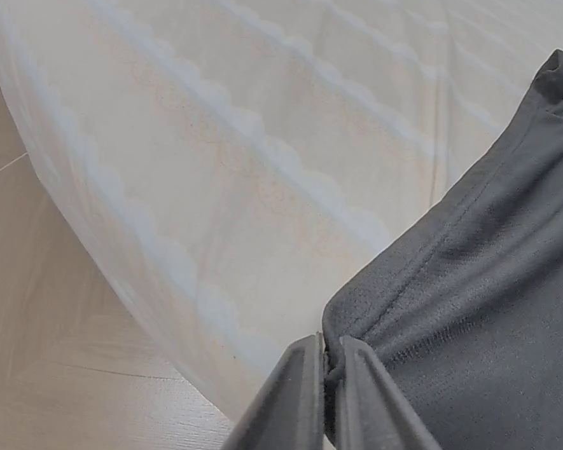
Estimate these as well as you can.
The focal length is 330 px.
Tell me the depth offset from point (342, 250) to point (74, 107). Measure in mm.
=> 26 millimetres
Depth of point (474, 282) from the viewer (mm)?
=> 129 millimetres
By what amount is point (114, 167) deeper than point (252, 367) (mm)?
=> 26 millimetres
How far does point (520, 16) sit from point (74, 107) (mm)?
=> 541 millimetres
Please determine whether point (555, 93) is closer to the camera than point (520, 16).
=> yes
